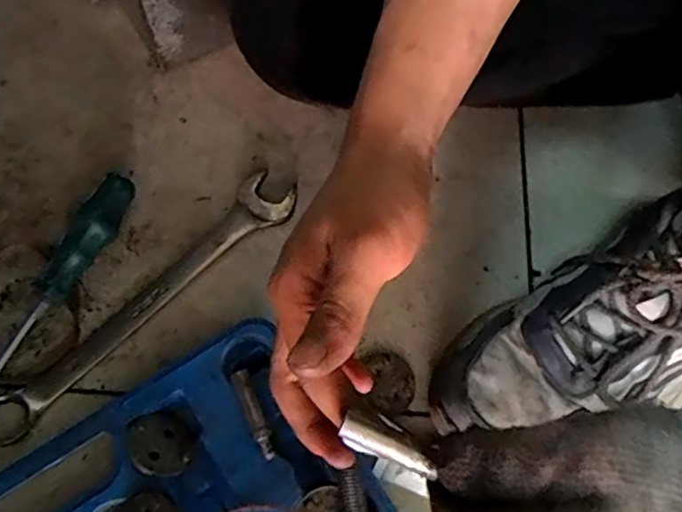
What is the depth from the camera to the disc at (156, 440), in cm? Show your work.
Opposite edges: (125, 443), (195, 443)
Physical size across the line of sight ≈ 4.2 cm
Size in pixels = 195 - 125 = 70 px
Focal length ≈ 630 px
Distance = focal length · physical size / size in pixels = 630 · 4.2 / 70 = 37.8 cm
